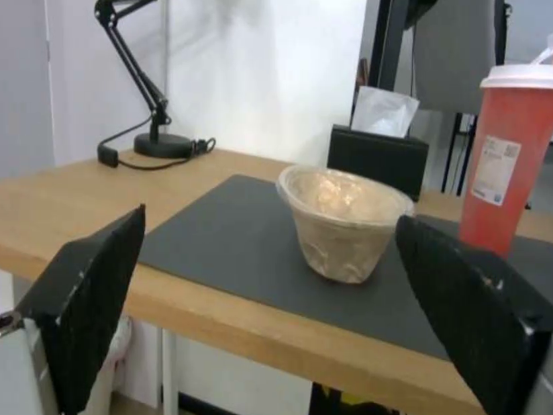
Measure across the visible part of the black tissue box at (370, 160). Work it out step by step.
True size ≈ 19.6 cm
Opposite edges: (328, 153), (424, 171)
Apparent size = √((424 - 328)² + (171 - 153)²) = 98 px
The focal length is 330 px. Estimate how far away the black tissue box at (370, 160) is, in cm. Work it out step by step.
Distance from the camera = focal length × true size / apparent size = 330 × 19.6 / 98 = 66.0 cm
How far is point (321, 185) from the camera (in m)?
0.449
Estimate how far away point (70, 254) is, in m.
0.096
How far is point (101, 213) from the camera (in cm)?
44.9
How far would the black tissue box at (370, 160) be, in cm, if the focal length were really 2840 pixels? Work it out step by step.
Distance from the camera = focal length × true size / apparent size = 2840 × 19.6 / 98 = 568.0 cm
